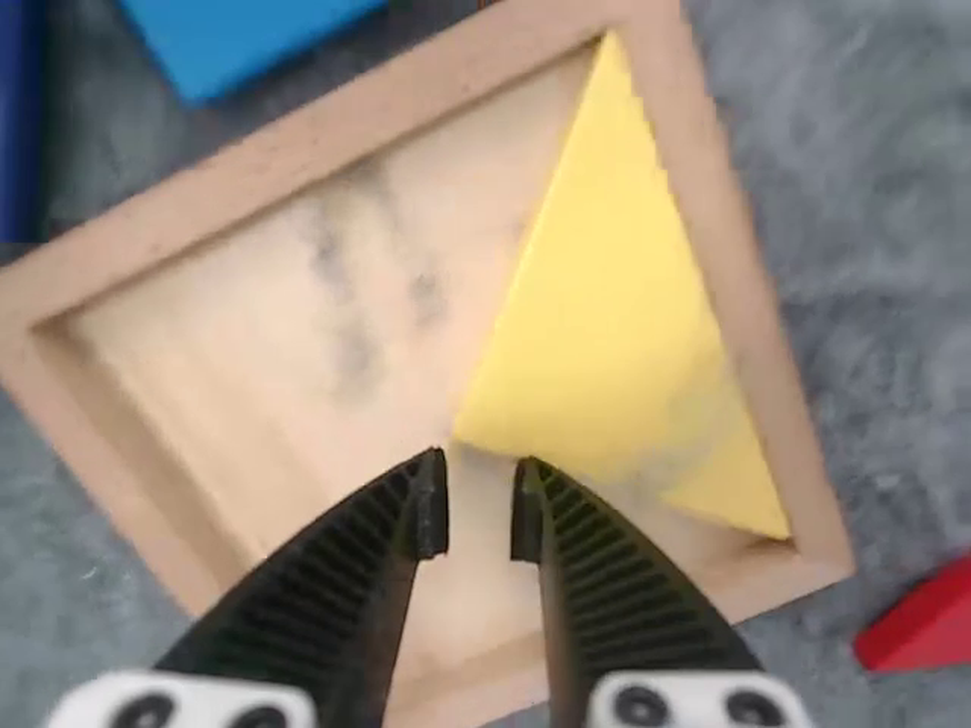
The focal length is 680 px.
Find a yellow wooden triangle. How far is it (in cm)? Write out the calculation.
Location: (604, 378)
Edge pixels: (481, 361), (703, 284)
Span in the image = √((703 - 481)² + (361 - 284)²) = 235 px
Actual span ≈ 4.2 cm
Distance = focal length × actual span / span in the image = 680 × 4.2 / 235 = 12.2 cm
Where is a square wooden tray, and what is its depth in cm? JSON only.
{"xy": [237, 345], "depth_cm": 12.4}
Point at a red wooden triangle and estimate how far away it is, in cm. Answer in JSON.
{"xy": [926, 633], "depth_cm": 14.4}
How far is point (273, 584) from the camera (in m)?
0.09
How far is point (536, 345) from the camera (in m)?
0.12
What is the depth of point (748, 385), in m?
0.13
